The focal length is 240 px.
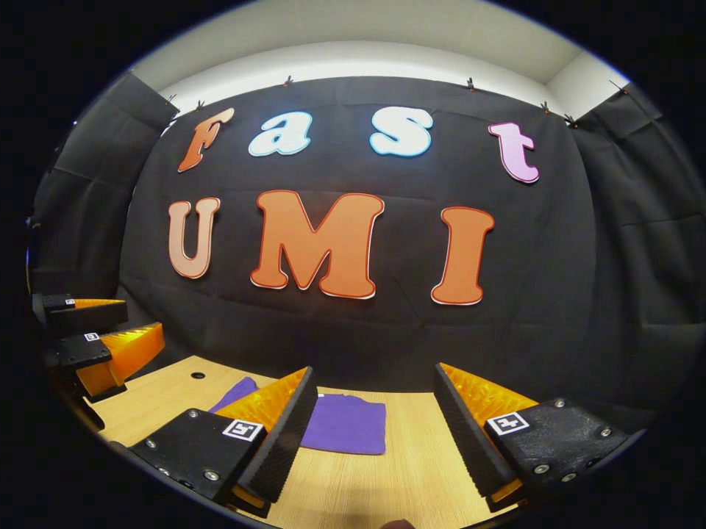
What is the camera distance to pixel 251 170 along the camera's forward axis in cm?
64.9

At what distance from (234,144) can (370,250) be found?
0.66 m

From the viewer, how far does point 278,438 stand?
0.216 feet

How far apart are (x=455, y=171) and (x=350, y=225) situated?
347 millimetres

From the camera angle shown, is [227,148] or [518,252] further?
[227,148]

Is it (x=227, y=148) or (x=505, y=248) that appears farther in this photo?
(x=227, y=148)

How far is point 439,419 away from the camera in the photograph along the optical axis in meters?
0.50

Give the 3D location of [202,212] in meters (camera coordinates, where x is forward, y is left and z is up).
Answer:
(0.659, 0.505, 0.198)

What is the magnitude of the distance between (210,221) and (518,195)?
3.153ft

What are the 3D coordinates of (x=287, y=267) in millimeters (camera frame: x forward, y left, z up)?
(631, 178, -7)

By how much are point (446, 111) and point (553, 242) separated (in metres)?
0.60

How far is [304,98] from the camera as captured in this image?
649mm

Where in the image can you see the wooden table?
(402,477)

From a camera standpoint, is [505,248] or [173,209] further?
[173,209]

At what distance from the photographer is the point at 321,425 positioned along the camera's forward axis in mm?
469

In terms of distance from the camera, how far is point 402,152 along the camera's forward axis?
595 mm

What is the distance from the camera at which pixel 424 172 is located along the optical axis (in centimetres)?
58.6

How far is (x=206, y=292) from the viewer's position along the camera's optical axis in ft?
2.24
